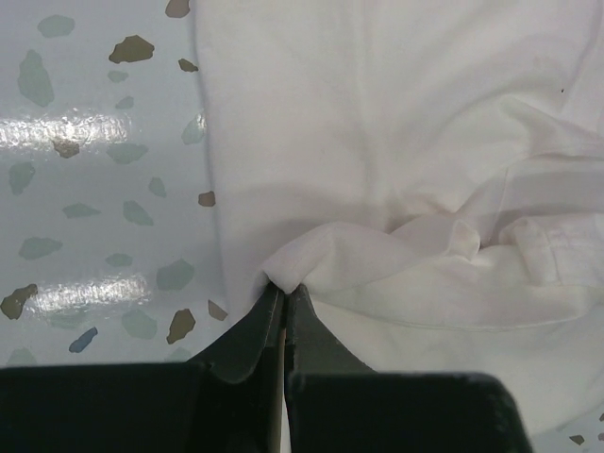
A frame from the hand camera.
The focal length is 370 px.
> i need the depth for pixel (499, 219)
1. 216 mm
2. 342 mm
1
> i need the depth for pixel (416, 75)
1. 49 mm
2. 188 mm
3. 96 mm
2
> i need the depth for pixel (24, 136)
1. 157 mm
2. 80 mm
1
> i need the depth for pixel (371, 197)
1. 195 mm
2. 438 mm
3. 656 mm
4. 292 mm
1
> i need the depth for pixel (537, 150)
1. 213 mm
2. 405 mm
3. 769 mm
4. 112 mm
1
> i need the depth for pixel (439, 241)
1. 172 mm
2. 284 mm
1
